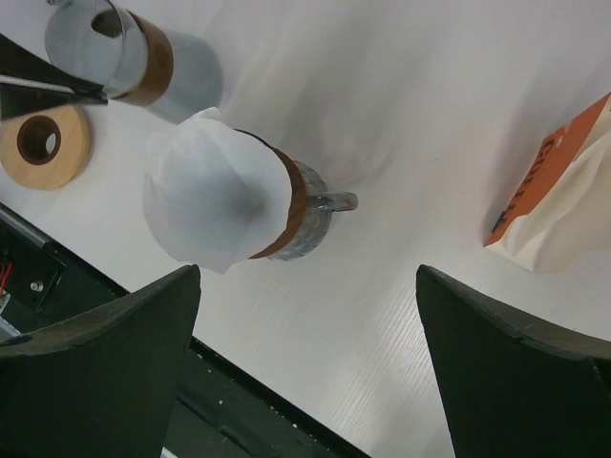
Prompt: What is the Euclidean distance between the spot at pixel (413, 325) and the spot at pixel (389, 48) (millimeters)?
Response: 301 millimetres

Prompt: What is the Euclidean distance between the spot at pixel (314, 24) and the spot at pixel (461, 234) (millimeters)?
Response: 283 millimetres

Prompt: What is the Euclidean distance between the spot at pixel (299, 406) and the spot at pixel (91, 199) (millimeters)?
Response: 359 millimetres

